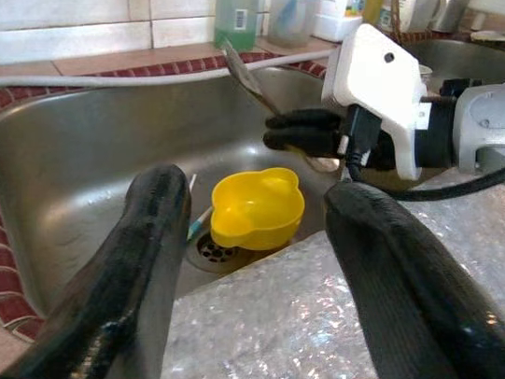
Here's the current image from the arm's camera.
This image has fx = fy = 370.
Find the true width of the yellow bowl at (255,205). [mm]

105 mm

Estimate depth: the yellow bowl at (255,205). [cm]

44.9 cm

